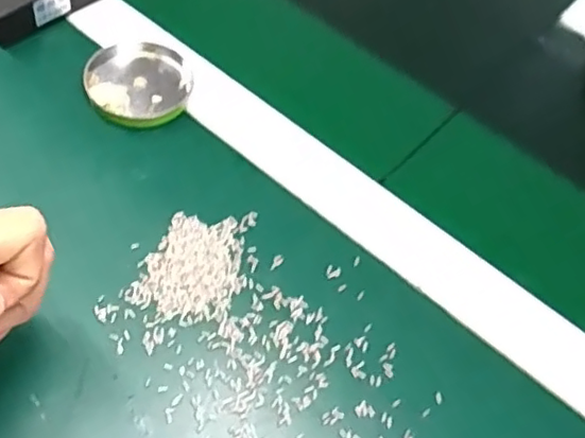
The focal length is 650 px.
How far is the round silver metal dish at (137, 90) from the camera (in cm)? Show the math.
Opposite edges: (82, 85), (192, 85)
Actual size ~ 6.9 cm
Apparent size = 192 - 82 = 110 px
Depth = focal length * actual size / apparent size = 650 * 6.9 / 110 = 40.8 cm
